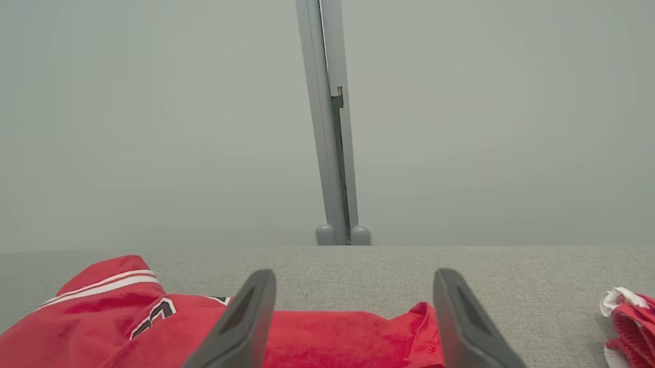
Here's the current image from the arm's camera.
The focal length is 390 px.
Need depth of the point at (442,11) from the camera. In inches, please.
That's 24.5 in.
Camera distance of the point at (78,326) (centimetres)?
25.9 cm, roughly.
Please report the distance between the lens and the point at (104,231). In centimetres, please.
Approximately 93.1 cm.
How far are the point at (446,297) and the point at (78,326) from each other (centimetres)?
It's about 26.8 cm.
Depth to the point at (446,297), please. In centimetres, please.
9.0 cm, roughly.
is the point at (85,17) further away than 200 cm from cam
No
